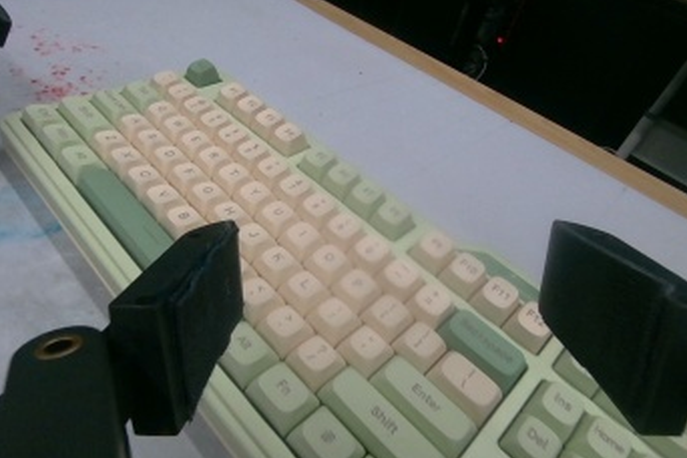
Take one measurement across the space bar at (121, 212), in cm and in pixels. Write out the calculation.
Actual span: about 1.7 cm
Edge pixels: (106, 226), (135, 201)
Span in pixels = sqrt((135 - 106)^2 + (226 - 201)^2) = 38 px
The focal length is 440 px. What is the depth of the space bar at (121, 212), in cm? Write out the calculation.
Depth = focal length * actual span / span in pixels = 440 * 1.7 / 38 = 19.7 cm
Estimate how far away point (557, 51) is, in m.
1.600
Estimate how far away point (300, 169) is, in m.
0.252
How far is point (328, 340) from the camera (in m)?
0.178
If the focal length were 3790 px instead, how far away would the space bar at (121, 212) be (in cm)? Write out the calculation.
Depth = focal length * actual span / span in pixels = 3790 * 1.7 / 38 = 169.6 cm
